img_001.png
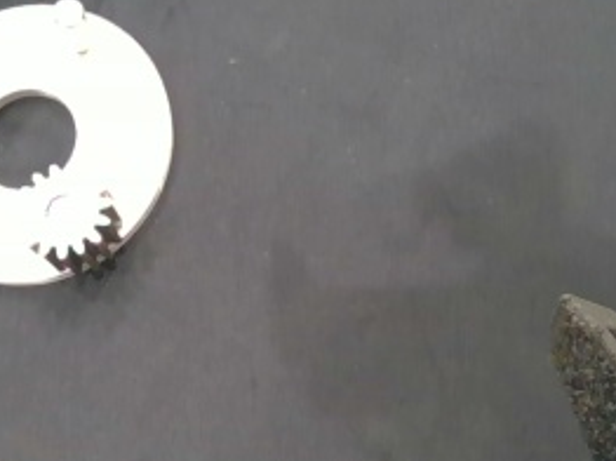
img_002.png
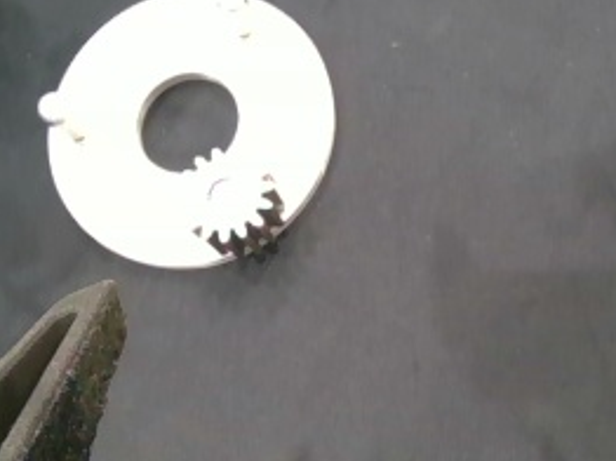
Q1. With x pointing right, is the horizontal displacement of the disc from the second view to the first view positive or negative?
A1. Negative.

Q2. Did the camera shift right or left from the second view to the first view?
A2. Right.

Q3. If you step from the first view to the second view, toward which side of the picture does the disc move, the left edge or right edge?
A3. Right edge.

